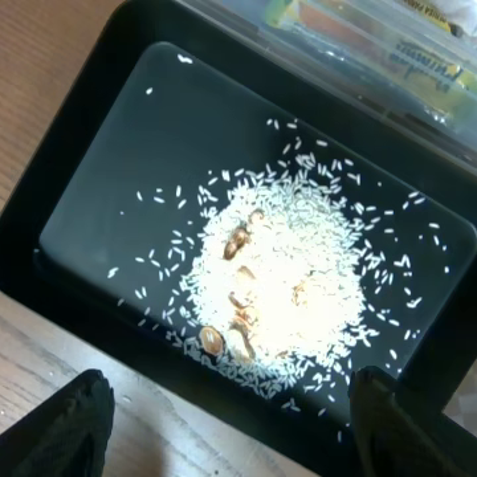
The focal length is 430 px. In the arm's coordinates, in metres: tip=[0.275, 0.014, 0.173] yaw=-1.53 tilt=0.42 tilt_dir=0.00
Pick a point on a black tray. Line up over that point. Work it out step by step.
Black tray: at (61, 237)
Going straight down, the gripper lands at: (220, 281)
Error right in the image ≈ -0.102 m
Error up in the image ≈ 0.027 m
Image right, in the arm's axes = (cos(yaw), sin(yaw)) = (cos(-1.53), sin(-1.53)) = (0.041, -0.999)
Image up, in the arm's axes = (-sin(yaw), cos(yaw)) = (0.999, 0.041)
Move = error right · image right + error up · image up = -0.102 · (0.041, -0.999) + 0.027 · (0.999, 0.041) = (0.023, 0.103) m
New position = tip + move = (0.275, 0.014) + (0.023, 0.103) = (0.298, 0.117) m
Length of the move = √(0.023² + 0.103²) = 0.106 m
Lined up before moving (within 0.02 m)? 0.106 ≥ 0.02, so no
